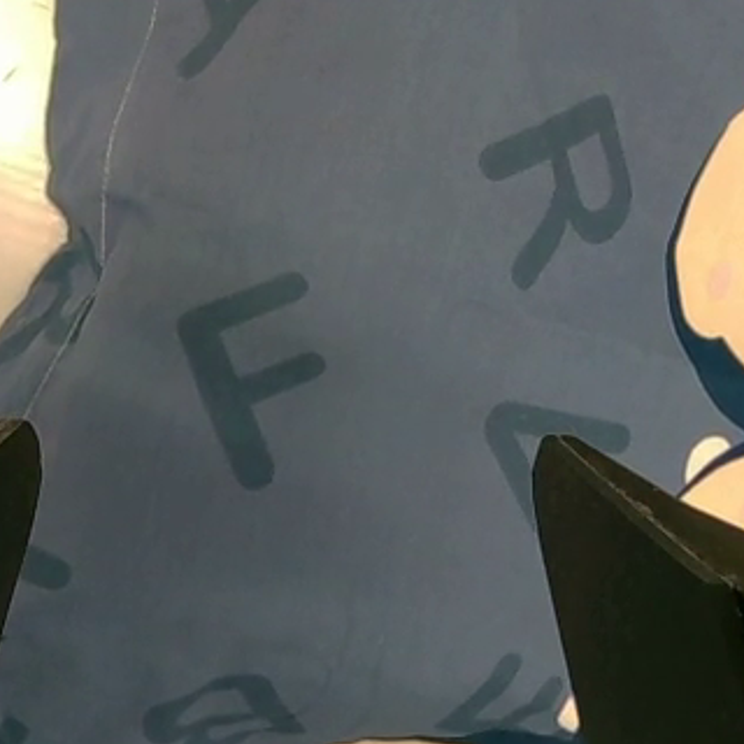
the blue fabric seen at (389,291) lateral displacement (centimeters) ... 2.7 right
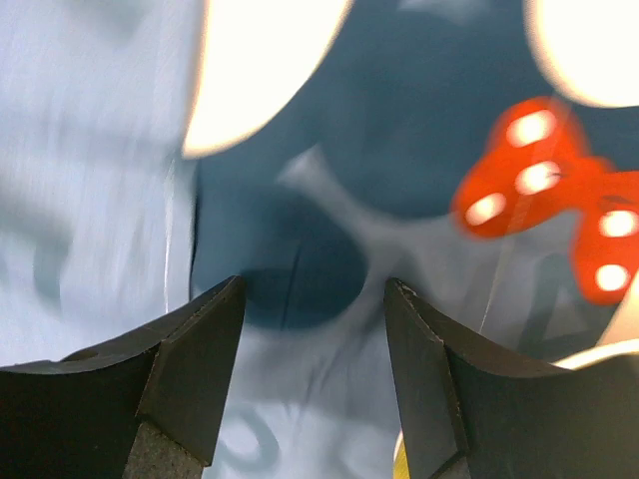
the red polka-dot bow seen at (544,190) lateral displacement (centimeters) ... 7.7 right
